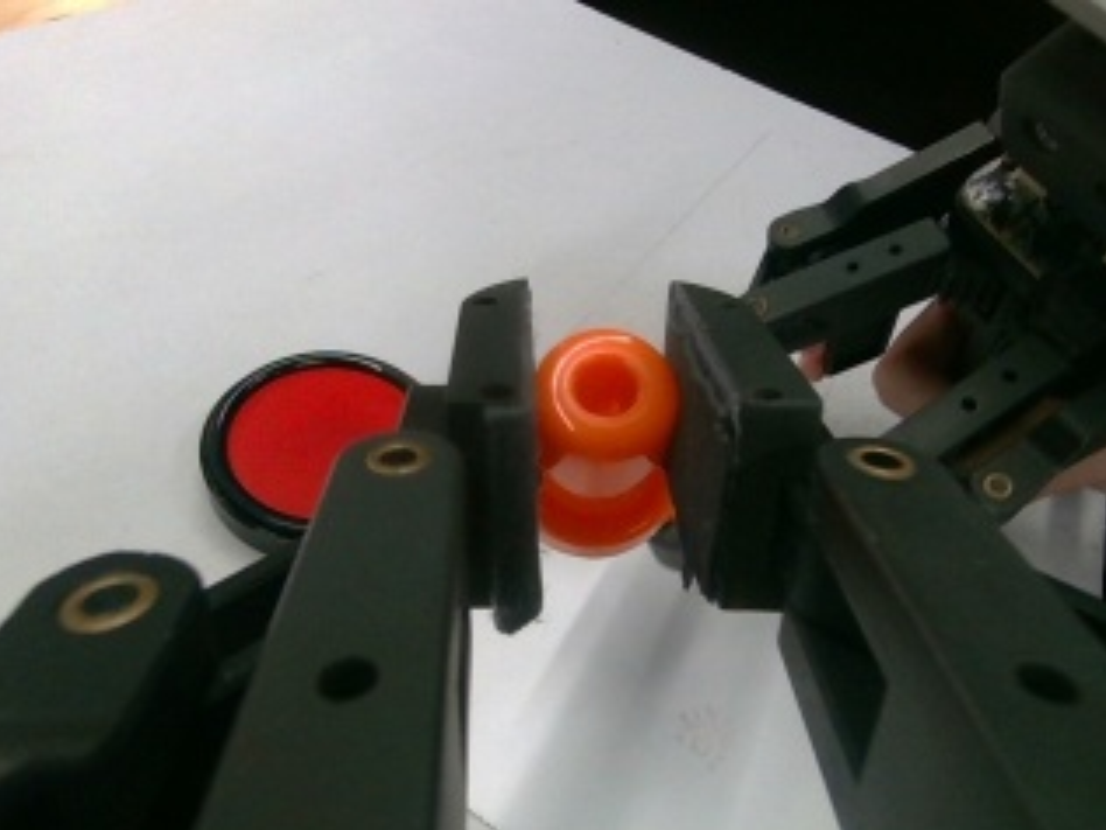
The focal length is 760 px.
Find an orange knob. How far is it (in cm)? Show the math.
Location: (603, 376)
Edges: (607, 330), (607, 551)
Size in the image = 551 − 330 = 221 px
Physical size ≈ 3.1 cm
Depth = focal length × physical size / size in the image = 760 × 3.1 / 221 = 10.7 cm
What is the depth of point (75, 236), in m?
0.263
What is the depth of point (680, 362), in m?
0.103
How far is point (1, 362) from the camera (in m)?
0.223
